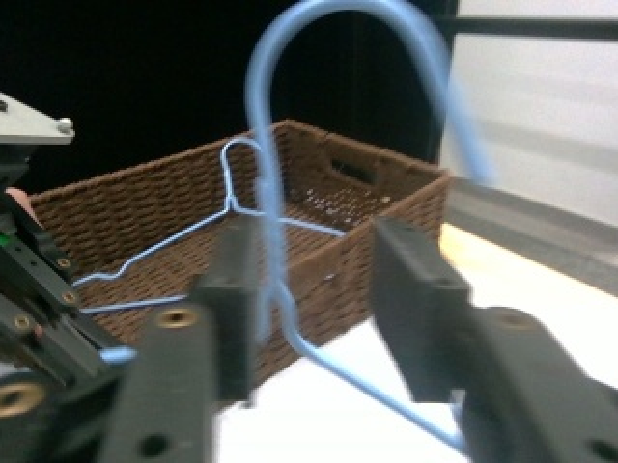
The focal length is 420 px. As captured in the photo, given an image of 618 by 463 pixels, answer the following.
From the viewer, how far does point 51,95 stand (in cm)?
91.9

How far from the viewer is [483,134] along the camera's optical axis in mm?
1765

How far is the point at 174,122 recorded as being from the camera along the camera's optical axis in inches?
45.43

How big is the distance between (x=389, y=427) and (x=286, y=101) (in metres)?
1.22

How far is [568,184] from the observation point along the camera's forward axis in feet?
5.29

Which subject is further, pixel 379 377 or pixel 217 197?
pixel 217 197

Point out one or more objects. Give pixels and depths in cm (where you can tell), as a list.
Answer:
- blue hanger (188, 232)
- brown wicker basket (352, 207): 53.5 cm

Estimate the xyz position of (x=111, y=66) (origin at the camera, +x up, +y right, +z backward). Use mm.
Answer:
(401, -480, -979)

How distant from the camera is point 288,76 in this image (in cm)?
134.4

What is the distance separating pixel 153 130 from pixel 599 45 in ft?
4.58

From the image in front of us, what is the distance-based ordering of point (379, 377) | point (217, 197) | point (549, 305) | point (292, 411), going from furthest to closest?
point (217, 197) → point (549, 305) → point (379, 377) → point (292, 411)

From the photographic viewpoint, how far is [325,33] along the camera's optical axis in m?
1.32

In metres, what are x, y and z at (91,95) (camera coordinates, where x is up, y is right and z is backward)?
(0.331, -0.527, -0.976)

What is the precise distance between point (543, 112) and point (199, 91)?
122.4cm

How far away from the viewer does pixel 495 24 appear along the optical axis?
104.6 centimetres

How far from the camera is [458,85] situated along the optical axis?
1762 millimetres

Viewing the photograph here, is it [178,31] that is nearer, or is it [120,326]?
[120,326]

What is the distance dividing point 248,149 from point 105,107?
0.66m
